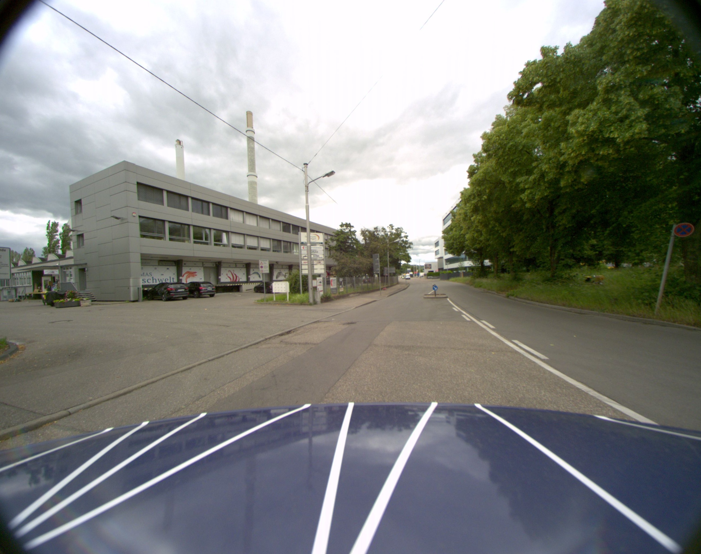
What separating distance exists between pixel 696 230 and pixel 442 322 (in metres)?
8.54

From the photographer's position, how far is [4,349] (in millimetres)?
6786

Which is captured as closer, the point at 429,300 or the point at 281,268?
the point at 429,300

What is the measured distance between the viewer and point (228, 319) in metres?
12.0

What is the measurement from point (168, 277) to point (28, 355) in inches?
931

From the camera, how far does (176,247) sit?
25.4 meters

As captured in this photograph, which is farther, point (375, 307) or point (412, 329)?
point (375, 307)

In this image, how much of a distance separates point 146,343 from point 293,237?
118 ft

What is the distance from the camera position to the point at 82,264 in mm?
26006

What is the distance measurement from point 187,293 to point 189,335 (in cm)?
1690

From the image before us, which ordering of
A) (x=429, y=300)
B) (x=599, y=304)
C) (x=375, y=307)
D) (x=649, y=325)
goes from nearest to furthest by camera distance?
(x=649, y=325) → (x=599, y=304) → (x=375, y=307) → (x=429, y=300)

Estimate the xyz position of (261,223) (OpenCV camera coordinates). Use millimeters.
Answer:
(-13419, -8339, 36438)

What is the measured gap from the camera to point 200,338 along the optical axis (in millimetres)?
8136

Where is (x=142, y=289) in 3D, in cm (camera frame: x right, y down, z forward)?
(-1913, 92, 2250)

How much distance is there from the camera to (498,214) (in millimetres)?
18207

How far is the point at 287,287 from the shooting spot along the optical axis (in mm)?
16975

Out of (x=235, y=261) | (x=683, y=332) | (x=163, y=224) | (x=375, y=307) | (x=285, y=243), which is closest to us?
(x=683, y=332)

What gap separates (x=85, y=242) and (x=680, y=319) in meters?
41.9

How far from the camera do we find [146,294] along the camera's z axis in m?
25.2

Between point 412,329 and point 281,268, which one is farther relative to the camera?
point 281,268

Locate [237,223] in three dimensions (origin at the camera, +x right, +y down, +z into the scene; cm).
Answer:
(-1500, -743, 3234)

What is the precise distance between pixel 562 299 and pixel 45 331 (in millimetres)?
23572

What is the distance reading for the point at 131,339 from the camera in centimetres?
840
